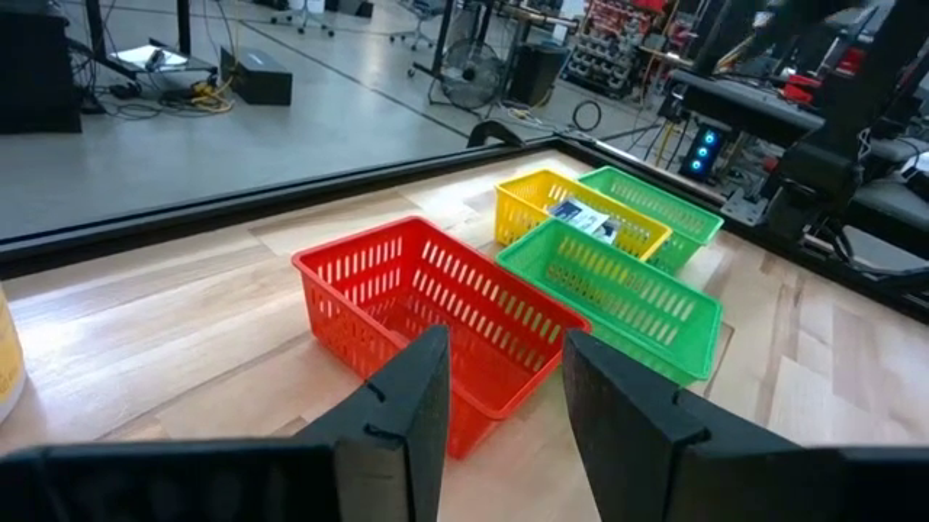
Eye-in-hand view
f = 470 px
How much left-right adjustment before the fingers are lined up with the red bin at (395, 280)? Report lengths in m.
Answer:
Something like 0.068 m to the left.
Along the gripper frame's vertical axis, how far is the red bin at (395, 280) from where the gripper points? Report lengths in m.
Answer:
Go 0.082 m down.
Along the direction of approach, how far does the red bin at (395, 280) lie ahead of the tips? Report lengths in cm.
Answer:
24.5 cm more.
